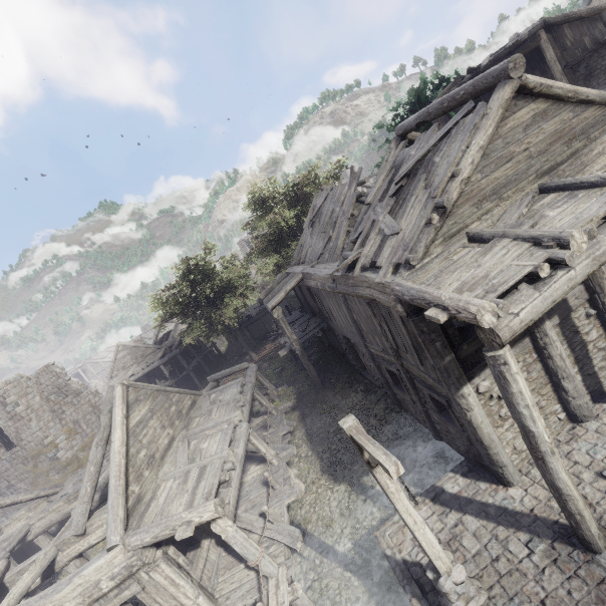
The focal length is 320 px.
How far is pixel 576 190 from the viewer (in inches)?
284

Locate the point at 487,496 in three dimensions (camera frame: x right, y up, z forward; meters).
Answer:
(4.64, -4.88, 8.06)

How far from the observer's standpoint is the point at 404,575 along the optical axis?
7.38 m

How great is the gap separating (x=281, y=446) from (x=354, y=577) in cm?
526

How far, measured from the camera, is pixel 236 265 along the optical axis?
29.1m

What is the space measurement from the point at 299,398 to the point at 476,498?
10.6 m

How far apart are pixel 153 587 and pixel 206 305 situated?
74.5 feet

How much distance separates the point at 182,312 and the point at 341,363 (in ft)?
53.8

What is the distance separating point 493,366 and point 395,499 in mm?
2887

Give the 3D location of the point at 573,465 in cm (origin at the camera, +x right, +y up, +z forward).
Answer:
(639, -384, 760)

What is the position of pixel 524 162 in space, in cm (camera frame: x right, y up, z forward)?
(539, 343, 794)

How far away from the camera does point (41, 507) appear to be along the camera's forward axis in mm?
15668

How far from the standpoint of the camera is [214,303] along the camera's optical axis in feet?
93.1

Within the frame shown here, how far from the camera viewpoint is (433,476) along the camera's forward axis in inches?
419

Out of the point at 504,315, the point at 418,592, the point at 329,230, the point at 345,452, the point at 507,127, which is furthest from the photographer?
the point at 329,230

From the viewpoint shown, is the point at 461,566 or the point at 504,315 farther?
the point at 461,566

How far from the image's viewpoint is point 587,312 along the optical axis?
845 cm

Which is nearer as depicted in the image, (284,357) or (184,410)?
(184,410)

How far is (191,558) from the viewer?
9.34 m

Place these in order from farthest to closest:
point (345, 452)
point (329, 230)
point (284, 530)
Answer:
point (329, 230), point (345, 452), point (284, 530)

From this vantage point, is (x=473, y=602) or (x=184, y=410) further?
(x=184, y=410)

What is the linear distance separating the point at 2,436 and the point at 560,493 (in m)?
31.6

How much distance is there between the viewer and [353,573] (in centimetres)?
950
